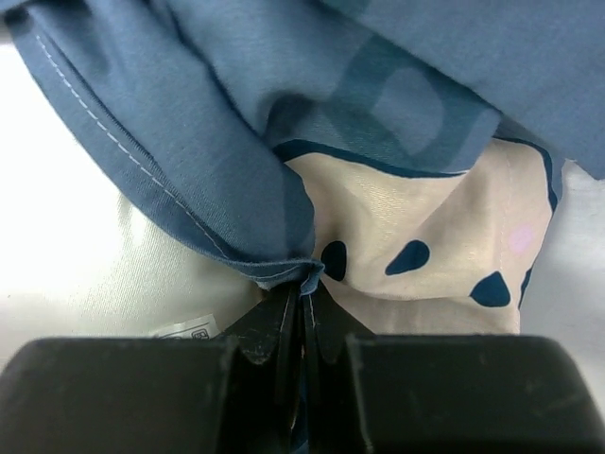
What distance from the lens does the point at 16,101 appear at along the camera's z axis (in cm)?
10.7

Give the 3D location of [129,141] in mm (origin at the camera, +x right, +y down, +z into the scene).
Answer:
(-43, -21, 93)

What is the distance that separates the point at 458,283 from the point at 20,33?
15.2cm

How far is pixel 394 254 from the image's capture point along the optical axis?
0.397 feet

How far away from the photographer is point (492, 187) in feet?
0.414

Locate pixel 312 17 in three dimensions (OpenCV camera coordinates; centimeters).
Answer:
(0.3, -4.5, 8.0)

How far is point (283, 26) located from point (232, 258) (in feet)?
0.188

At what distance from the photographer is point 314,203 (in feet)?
0.380

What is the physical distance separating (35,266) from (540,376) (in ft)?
0.420

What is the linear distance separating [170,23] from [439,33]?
62mm

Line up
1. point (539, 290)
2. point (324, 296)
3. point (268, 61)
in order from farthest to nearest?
1. point (539, 290)
2. point (324, 296)
3. point (268, 61)

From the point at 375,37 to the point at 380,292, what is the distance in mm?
81

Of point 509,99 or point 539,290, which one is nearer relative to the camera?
point 509,99

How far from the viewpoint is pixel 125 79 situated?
0.090 m

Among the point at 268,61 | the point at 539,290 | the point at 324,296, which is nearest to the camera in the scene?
the point at 268,61

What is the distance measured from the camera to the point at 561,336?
0.155m

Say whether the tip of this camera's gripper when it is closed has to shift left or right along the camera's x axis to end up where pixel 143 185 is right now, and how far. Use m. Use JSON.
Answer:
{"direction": "left", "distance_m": 0.037}

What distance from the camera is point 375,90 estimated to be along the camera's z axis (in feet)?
0.276

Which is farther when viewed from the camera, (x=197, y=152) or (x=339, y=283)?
(x=339, y=283)

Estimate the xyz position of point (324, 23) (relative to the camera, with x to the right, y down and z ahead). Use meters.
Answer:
(0.005, -0.045, 0.081)

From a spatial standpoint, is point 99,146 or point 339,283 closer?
point 99,146

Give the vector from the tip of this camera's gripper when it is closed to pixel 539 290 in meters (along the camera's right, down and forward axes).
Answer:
(0.108, 0.010, 0.013)

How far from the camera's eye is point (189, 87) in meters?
0.087

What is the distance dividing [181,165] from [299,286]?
0.051 metres

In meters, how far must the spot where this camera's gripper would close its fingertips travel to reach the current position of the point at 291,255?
0.042

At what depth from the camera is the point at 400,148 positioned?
9.1 centimetres
